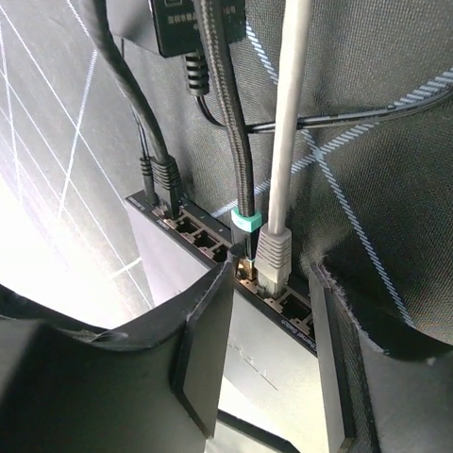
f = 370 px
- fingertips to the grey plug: 0.5 inches.
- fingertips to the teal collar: 0.9 inches.
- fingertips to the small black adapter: 3.6 inches.
